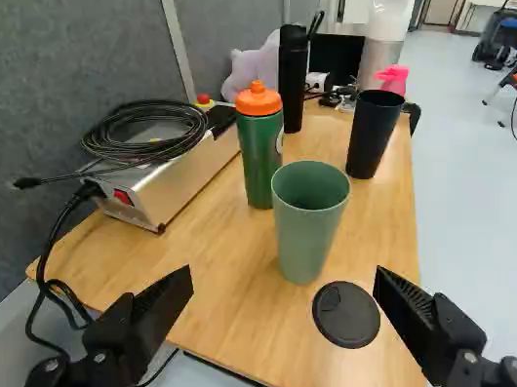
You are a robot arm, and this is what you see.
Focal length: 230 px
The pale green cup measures 7cm across.
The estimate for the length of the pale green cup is 17cm.
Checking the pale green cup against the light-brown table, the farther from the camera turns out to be the light-brown table.
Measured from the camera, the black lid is 32cm away.
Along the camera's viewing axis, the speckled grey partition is 37cm out.
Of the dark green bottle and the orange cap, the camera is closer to the orange cap.
